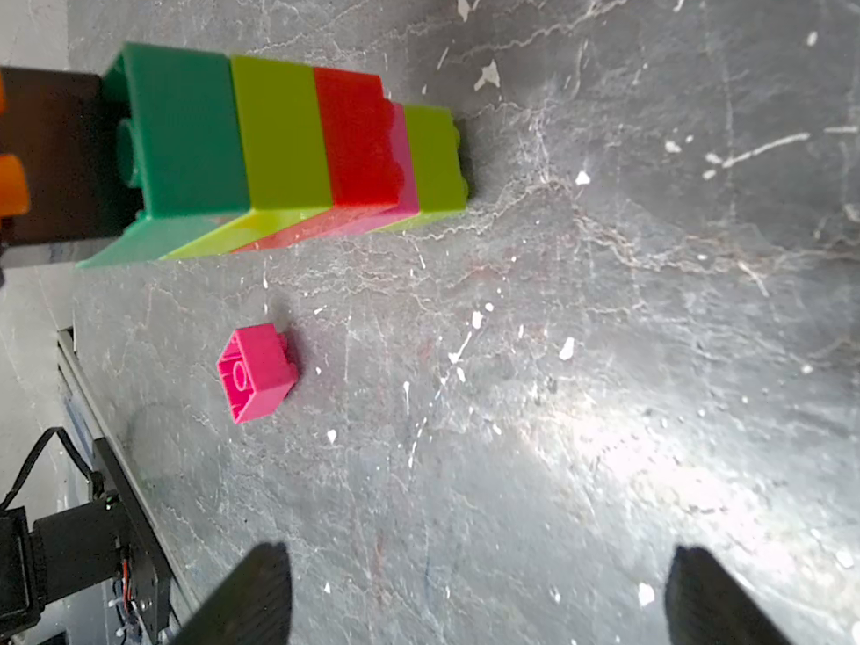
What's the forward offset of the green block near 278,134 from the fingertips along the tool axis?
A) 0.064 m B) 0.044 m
A) 0.064 m

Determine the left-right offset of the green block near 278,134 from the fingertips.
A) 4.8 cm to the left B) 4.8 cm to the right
A) 4.8 cm to the left

